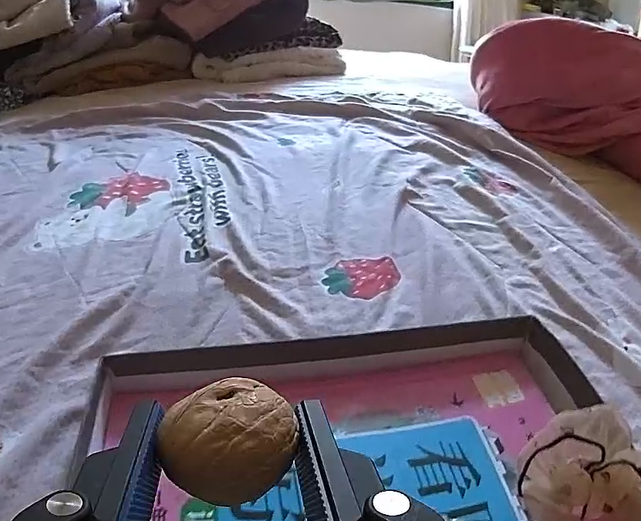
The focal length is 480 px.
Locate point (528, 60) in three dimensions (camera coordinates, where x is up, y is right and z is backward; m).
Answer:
(0.353, 0.383, -0.741)

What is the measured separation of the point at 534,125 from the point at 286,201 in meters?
0.514

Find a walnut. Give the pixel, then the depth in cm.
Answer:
[227, 438], 9.2 cm

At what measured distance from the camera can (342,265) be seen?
0.415 m

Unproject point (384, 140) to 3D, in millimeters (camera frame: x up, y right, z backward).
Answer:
(172, 95, -669)

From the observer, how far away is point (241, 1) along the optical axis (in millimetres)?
985

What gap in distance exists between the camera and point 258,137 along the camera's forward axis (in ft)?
2.164

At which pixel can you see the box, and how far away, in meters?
[561, 360], 0.292 meters

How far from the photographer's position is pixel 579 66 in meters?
0.694

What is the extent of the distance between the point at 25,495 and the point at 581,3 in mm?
3462

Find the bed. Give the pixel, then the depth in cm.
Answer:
[10,302], 33.2 cm

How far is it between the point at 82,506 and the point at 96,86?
1.163m

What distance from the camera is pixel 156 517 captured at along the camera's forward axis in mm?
206

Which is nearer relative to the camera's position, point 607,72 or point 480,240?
point 480,240

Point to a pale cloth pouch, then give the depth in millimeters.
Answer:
(600,502), 187 millimeters

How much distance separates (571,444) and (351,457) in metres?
0.158

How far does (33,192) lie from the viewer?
493 millimetres

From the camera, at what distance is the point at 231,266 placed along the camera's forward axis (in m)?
0.392

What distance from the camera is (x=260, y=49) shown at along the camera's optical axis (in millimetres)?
1061

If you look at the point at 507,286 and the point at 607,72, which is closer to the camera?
the point at 507,286

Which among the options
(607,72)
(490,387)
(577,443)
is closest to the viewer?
(577,443)
